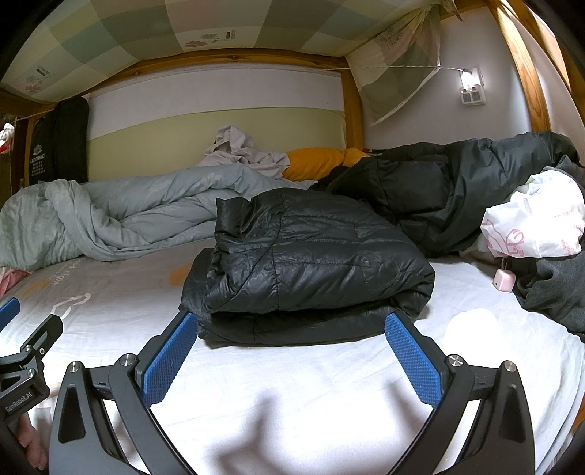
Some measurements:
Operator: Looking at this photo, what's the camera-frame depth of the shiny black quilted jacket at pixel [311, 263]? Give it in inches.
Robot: 8.2 in
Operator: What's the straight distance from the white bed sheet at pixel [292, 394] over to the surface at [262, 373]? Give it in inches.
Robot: 1.6 in
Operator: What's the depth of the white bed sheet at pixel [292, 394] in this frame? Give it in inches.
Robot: 6.7 in
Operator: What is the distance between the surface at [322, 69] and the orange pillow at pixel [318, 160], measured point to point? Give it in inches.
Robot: 25.1 in
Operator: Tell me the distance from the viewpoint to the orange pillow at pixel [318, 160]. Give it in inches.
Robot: 37.6 in
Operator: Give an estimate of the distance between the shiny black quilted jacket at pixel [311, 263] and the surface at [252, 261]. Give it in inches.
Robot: 2.2 in
